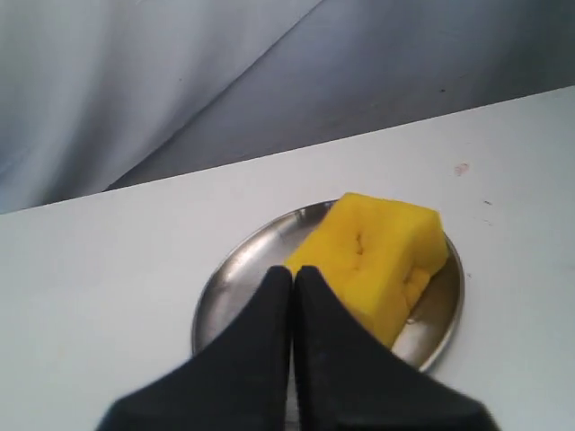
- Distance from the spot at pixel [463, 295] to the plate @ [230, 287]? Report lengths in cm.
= 24.0
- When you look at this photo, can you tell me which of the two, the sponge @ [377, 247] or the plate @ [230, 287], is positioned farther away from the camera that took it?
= plate
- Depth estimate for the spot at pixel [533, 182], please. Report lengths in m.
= 0.468
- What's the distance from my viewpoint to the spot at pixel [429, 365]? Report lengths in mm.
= 333
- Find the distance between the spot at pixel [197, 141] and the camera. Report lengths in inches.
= 38.6
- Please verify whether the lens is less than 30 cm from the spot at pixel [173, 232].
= nope
